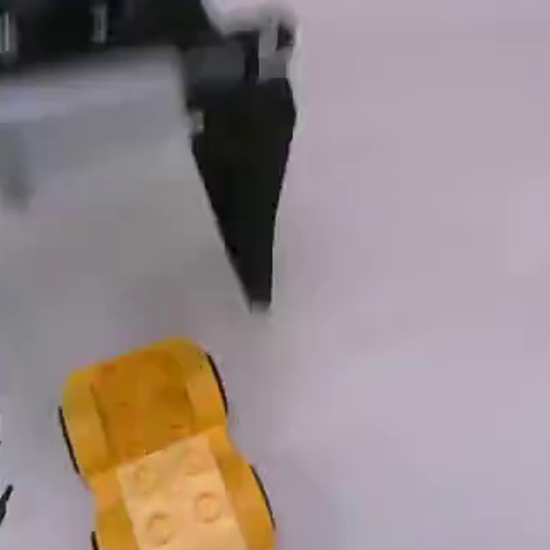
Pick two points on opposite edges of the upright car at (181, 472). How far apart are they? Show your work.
Real size ≈ 5.2 cm
Endpoints: (91, 499), (240, 455)
Apparent size = sqrt((240 - 91)^2 + (499 - 455)^2) = 155 px
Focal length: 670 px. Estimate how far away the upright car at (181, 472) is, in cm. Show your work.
Depth = focal length * real size / apparent size = 670 * 5.2 / 155 = 22.5 cm
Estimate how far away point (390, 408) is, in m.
0.285
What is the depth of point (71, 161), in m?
0.138
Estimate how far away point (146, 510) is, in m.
0.214
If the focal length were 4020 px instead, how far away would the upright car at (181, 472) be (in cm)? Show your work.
Depth = focal length * real size / apparent size = 4020 * 5.2 / 155 = 134.9 cm
